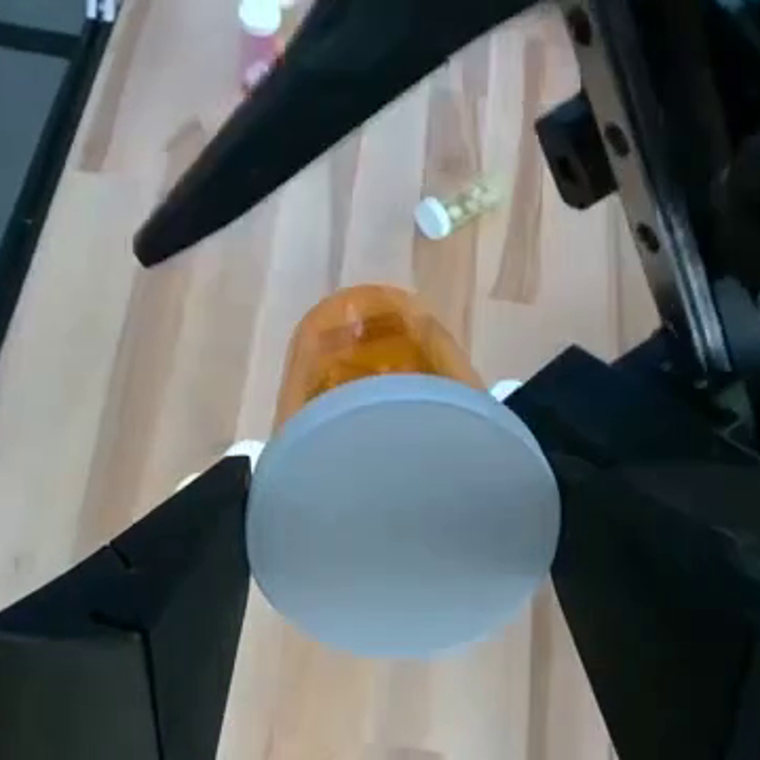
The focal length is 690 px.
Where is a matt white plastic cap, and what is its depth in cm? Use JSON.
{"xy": [402, 528], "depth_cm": 9.4}
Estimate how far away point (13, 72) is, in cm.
142.8
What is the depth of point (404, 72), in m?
0.093
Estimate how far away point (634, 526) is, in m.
0.079
